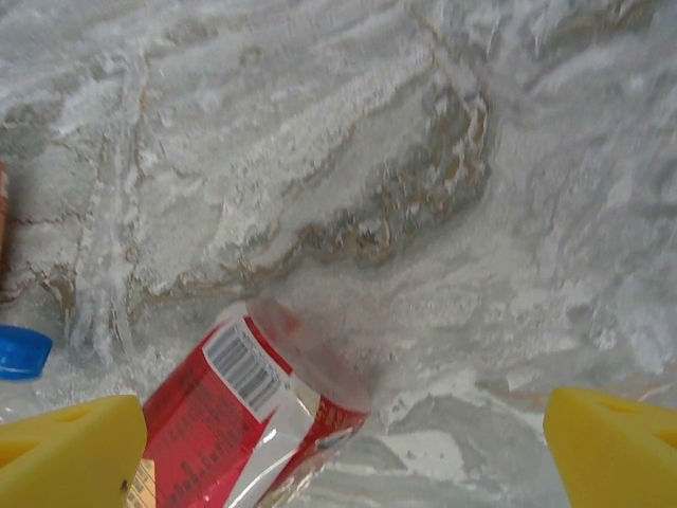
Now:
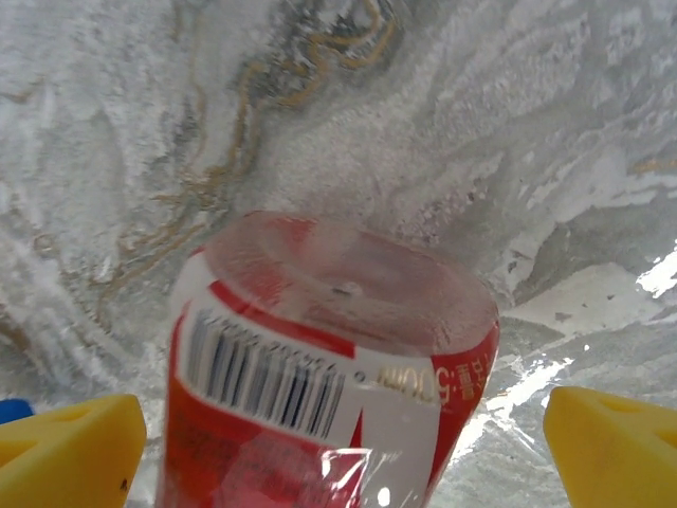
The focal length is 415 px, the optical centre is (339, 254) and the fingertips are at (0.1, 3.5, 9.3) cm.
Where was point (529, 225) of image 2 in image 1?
[414, 388]
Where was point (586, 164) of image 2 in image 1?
[456, 369]
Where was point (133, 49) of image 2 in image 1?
[258, 187]
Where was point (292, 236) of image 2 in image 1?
[287, 321]
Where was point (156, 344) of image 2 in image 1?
[156, 349]
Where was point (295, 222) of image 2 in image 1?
[291, 317]
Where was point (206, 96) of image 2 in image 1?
[281, 229]
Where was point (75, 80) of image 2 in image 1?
[217, 183]
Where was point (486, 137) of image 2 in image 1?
[412, 327]
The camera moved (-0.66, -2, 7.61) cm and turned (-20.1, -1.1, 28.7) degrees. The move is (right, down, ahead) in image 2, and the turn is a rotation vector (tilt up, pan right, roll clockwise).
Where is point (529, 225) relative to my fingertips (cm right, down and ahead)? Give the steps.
Same point in image 1: (414, 388)
Lens distortion: small
Without the rotation = (414, 388) rotated by (20.1, 1.1, -28.7) degrees = (438, 192)
Disparity in x = 438 − 529 = -91 px
Pixels from centre = 438 − 339 = 99 px
Depth = (focal length × move right − pixels from centre × move ahead) / disparity = (415 × (-0.66) − 99 × 7.61) / (-91) = (-273.9 − 753.39) / (-91) = -1027.29 / (-91) = 11.3 cm
Right of the camera = (x − centre x) × depth / focal length = (529 − 339) × 11.3 / 415 = 5.2 cm
Down from the camera = (y − centre y) × depth / focal length = (225 − 254) × 11.3 / 415 = -0.8 cm
Offset = (right, down, depth) − fingertips = (5.2, -0.8, 11.3) − (0.1, 3.5, 9.3) = (5.1, -4.3, 2.0) cm
Between the fingers? no
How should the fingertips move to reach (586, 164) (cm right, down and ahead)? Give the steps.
Same point in image 1: (456, 369)
Lens distortion: small
Without the rotation = (456, 369) rotated by (20.1, 1.1, -28.7) degrees = (468, 155)
Disparity in x = 468 − 586 = -118 px
Pixels from centre = 468 − 339 = 129 px
Depth = (focal length × move right − pixels from centre × move ahead) / disparity = (415 × (-0.66) − 129 × 7.61) / (-118) = (-273.9 − 981.69) / (-118) = -1255.59 / (-118) = 10.6 cm
Right of the camera = (x − centre x) × depth / focal length = (586 − 339) × 10.6 / 415 = 6.3 cm
Down from the camera = (y − centre y) × depth / focal length = (164 − 254) × 10.6 / 415 = -2.3 cm
Offset = (right, down, depth) − fingertips = (6.3, -2.3, 10.6) − (0.1, 3.5, 9.3) = (6.2, -5.8, 1.3) cm
Between the fingers? no
